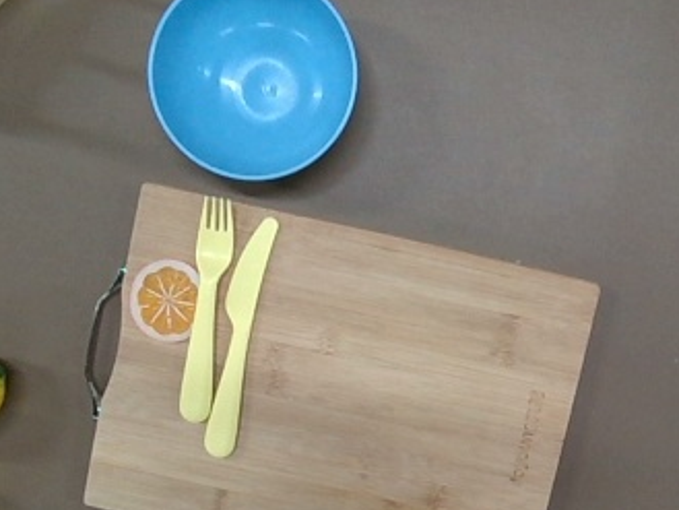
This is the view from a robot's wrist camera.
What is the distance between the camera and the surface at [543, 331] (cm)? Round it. 55 centimeters
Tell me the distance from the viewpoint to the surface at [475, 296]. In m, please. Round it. 0.55 meters
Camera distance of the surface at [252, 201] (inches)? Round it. 23 inches
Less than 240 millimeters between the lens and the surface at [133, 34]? no
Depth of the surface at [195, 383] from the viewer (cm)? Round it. 57 centimeters
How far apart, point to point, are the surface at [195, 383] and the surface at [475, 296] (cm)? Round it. 21 centimeters
